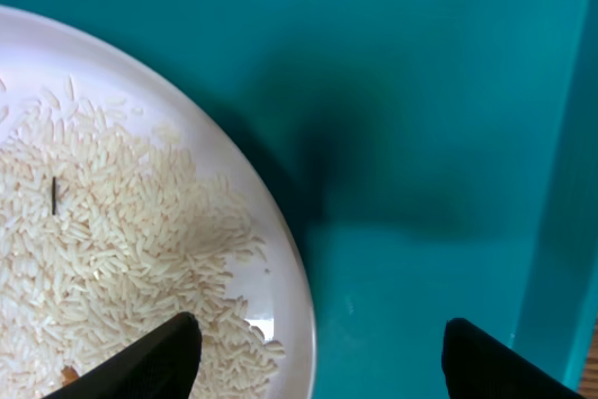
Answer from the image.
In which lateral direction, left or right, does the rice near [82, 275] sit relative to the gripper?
Left.
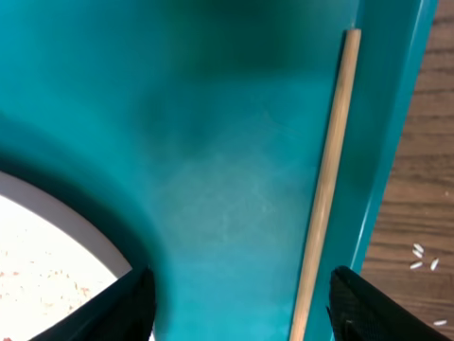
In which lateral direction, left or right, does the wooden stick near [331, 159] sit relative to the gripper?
Right.
